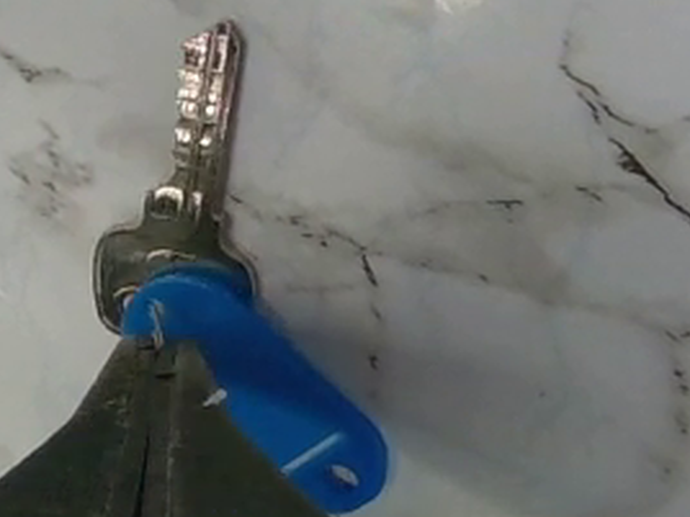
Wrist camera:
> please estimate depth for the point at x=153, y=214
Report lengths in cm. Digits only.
15.2
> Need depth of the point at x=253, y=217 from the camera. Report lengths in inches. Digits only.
5.8
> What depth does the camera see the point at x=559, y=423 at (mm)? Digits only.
144
